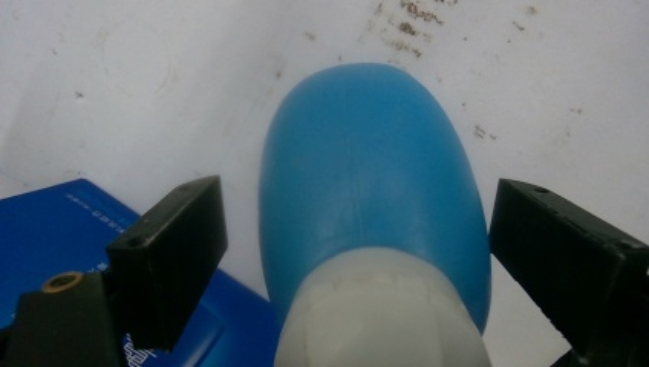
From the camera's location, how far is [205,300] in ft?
0.758

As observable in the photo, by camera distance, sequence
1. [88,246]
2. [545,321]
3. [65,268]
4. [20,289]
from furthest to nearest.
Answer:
[545,321]
[88,246]
[65,268]
[20,289]

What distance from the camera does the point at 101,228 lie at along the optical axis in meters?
0.228

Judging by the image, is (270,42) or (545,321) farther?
(545,321)

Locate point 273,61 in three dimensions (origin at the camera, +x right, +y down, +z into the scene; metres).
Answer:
(-0.034, -0.081, 0.220)

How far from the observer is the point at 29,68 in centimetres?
24.0

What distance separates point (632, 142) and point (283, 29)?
9.17 inches

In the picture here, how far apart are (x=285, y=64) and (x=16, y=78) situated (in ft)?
0.667

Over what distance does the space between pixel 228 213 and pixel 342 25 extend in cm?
15.5

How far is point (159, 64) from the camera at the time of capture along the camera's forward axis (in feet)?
0.751

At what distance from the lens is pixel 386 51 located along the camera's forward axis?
210 mm

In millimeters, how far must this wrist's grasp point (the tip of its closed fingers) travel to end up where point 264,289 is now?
181

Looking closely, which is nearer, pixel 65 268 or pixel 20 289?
pixel 20 289

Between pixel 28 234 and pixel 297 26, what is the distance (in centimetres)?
20.4

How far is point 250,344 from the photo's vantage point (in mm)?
222

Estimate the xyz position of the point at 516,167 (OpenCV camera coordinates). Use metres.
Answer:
(0.128, -0.011, 0.220)

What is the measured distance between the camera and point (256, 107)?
229 millimetres

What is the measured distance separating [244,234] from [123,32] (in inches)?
6.48

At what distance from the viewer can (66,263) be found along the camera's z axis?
7.52 inches

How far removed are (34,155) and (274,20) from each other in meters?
0.218

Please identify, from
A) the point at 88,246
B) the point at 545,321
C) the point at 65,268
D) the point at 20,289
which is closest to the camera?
the point at 20,289

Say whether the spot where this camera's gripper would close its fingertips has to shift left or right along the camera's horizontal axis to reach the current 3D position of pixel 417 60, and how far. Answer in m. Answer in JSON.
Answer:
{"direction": "right", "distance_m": 0.049}

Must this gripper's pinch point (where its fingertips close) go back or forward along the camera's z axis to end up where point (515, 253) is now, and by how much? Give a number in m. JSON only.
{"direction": "back", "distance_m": 0.021}

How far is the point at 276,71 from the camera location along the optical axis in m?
0.221

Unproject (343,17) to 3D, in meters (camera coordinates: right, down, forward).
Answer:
(0.012, -0.105, 0.208)

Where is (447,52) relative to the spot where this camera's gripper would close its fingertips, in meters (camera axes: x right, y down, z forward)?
(0.067, -0.089, 0.093)
